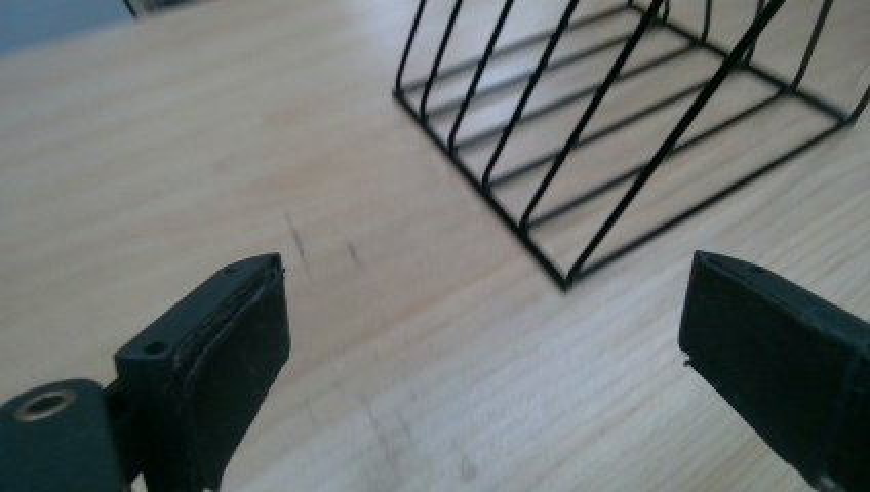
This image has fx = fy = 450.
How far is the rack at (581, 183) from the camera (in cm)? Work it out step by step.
Physical span ≈ 19.2 cm
Opposite edges: (436, 144), (813, 144)
Span in pixels = 813 − 436 = 377 px
Depth = focal length × physical span / span in pixels = 450 × 19.2 / 377 = 22.9 cm
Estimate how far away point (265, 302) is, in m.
0.082
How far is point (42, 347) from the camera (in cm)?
18.3
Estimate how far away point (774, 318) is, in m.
0.071
